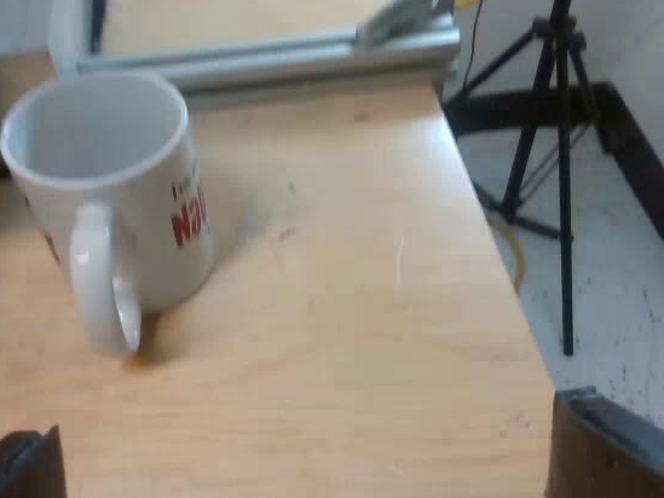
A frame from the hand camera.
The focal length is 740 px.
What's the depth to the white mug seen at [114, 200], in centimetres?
From the lens, the white mug seen at [114, 200] is about 30.3 cm away.

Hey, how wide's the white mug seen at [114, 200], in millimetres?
The physical width of the white mug seen at [114, 200] comes out to 75 mm.

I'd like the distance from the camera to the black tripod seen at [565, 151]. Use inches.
The camera is separated from the black tripod seen at [565, 151] by 43.5 in.

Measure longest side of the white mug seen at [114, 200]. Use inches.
Based on the photo, the length of the white mug seen at [114, 200] is estimated at 4.6 in.

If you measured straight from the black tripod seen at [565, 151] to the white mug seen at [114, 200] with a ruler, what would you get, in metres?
The black tripod seen at [565, 151] and the white mug seen at [114, 200] sit about 0.951 m from each other.

